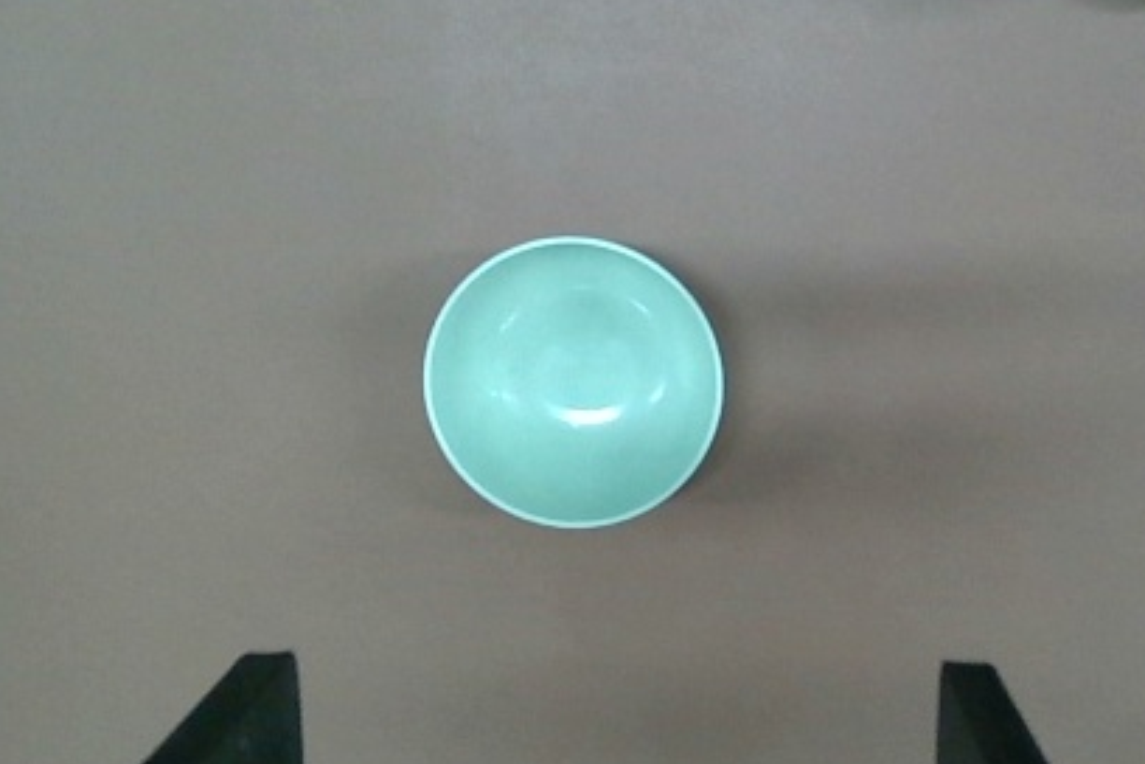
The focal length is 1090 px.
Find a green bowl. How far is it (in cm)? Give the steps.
Position in the image: (571, 355)
Endpoints: (425, 383), (722, 383)
Span in the image = 722 − 425 = 297 px
Physical span ≈ 13.8 cm
Distance = focal length × physical span ÷ span in the image = 1090 × 13.8 ÷ 297 = 50.6 cm
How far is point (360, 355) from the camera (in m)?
0.54
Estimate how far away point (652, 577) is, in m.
0.56
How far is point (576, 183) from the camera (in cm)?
52.9
